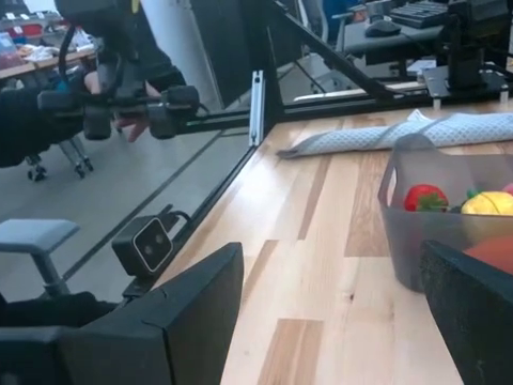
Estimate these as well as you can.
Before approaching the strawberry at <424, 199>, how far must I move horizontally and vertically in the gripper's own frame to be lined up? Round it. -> It's 10 cm right and 6 cm down.
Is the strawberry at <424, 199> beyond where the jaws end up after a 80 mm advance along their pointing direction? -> yes
